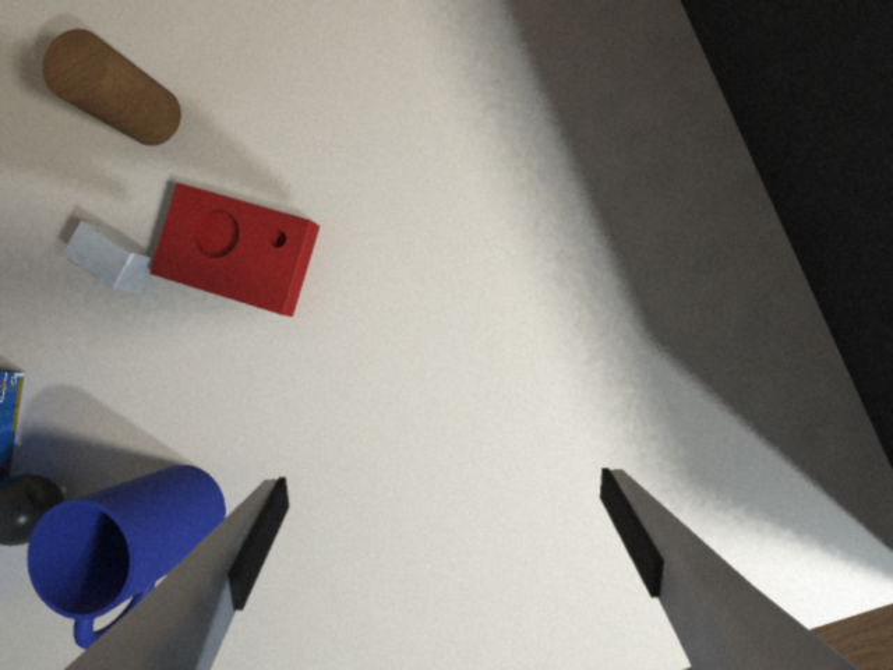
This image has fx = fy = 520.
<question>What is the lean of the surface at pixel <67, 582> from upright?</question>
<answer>0°.</answer>
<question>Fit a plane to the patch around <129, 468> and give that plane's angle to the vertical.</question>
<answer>90°.</answer>
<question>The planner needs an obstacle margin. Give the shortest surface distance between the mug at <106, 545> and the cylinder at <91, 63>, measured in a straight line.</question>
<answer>242 millimeters.</answer>
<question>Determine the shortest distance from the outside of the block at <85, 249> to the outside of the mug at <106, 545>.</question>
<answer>131 millimeters.</answer>
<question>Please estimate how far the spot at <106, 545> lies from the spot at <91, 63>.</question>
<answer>311 millimeters.</answer>
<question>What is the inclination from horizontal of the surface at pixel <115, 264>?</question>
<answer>1°.</answer>
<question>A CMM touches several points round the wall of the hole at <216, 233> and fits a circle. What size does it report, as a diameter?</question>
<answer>35 millimeters.</answer>
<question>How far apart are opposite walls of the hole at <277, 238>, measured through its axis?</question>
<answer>13 millimeters.</answer>
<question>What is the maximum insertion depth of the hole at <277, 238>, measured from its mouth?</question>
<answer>11 millimeters.</answer>
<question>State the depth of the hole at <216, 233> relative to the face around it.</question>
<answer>8 millimeters.</answer>
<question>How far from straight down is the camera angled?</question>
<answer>7°.</answer>
